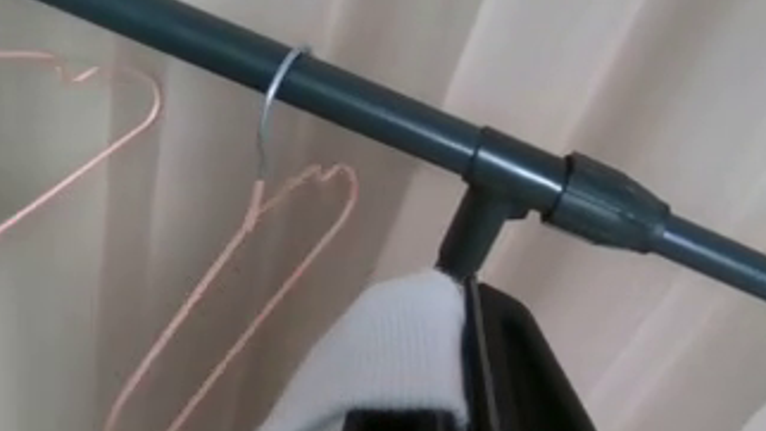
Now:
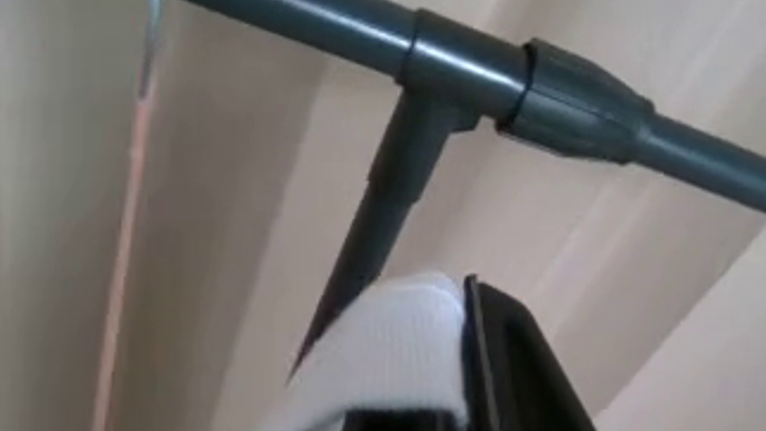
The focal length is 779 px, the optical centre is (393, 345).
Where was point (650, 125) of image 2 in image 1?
[665, 223]
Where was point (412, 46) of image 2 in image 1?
[476, 153]
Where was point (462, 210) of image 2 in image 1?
[546, 291]
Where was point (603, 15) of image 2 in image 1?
[681, 129]
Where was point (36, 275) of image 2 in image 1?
[175, 314]
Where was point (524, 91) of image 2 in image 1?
[561, 192]
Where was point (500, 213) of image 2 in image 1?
[581, 296]
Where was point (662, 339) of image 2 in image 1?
[733, 429]
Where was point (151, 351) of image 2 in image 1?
[261, 391]
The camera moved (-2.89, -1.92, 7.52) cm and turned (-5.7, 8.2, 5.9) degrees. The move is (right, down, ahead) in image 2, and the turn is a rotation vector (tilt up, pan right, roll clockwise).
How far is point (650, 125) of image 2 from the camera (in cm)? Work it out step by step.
Match in image 1: (665, 223)
Lens distortion: small
With the camera's turn undone = (665, 223) rotated by (5.7, -8.2, -5.9) degrees = (532, 127)
Parallax in x = 532 - 650 = -118 px
Pixels from centre = 532 - 393 = 139 px
Depth = (focal length · move right - pixels from centre · move ahead) / parallax = (779 · (-2.89) - 139 · 7.52) / (-118) = (-2251.31 - 1045.28) / (-118) = -3296.59 / (-118) = 27.9 cm
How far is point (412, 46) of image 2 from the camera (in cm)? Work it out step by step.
Match in image 1: (476, 153)
Lens distortion: small
With the camera's turn undone = (476, 153) rotated by (5.7, -8.2, -5.9) degrees = (340, 67)
Parallax in x = 340 - 412 = -72 px
Pixels from centre = 340 - 393 = -53 px
Depth = (focal length · move right - pixels from centre · move ahead) / parallax = (779 · (-2.89) - (-53) · 7.52) / (-72) = (-2251.31 - (-398.56)) / (-72) = -1852.75 / (-72) = 25.7 cm
